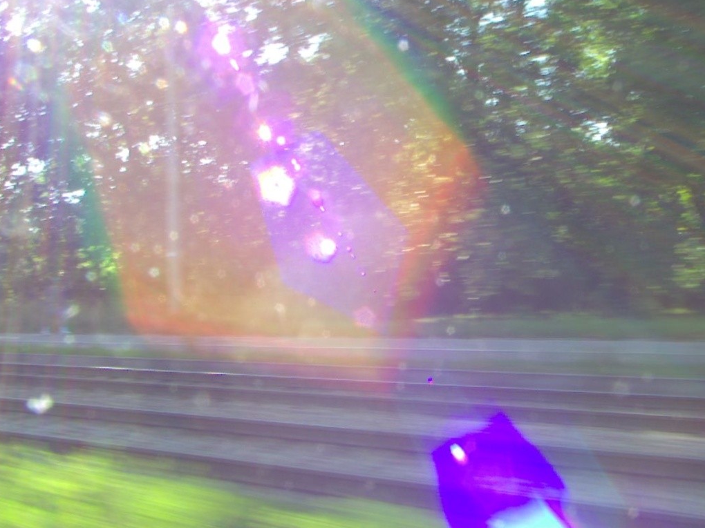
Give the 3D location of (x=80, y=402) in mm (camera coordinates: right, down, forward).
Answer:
(-3716, 1829, 9356)

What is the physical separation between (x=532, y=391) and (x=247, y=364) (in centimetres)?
499

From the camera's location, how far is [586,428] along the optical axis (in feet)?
22.1

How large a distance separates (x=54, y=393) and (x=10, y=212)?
21.8 m

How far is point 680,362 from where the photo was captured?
10.3 meters

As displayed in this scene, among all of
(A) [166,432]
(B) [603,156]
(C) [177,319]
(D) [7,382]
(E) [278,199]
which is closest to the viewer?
(A) [166,432]

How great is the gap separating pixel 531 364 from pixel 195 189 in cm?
2510

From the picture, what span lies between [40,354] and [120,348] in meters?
1.78

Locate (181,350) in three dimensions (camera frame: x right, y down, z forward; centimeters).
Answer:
(-375, 184, 1502)

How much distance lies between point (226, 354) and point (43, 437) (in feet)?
19.0

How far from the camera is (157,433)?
292 inches

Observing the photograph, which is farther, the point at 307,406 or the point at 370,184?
the point at 370,184

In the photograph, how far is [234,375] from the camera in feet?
39.2

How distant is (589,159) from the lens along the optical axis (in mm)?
23537

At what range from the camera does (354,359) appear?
1128 centimetres

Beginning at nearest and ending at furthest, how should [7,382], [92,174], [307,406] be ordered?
[307,406]
[7,382]
[92,174]

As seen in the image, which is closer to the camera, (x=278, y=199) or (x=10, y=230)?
(x=278, y=199)

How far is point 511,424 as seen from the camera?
7005 mm

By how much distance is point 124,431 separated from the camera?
7501 millimetres

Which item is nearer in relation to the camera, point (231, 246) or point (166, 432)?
point (166, 432)

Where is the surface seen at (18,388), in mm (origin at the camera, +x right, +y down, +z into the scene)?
(-5135, 1856, 10573)

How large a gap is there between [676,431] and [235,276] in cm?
3675

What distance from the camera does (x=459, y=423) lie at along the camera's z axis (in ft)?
23.8
